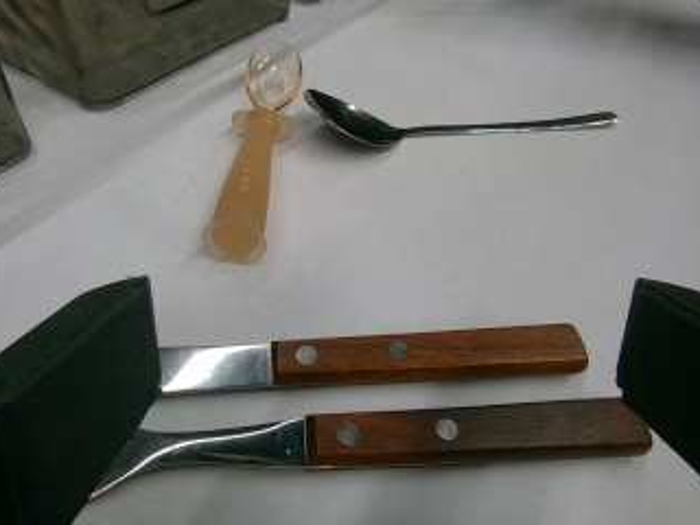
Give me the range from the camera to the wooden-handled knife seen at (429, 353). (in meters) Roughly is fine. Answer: 0.14 m
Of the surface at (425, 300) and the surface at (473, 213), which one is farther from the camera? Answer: the surface at (473, 213)
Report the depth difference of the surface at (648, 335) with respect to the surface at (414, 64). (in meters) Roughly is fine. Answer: -0.20 m
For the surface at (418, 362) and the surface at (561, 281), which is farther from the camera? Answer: the surface at (561, 281)
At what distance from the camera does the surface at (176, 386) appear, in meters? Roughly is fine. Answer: 0.13 m
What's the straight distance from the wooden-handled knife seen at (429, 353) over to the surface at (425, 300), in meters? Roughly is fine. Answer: 0.03 m
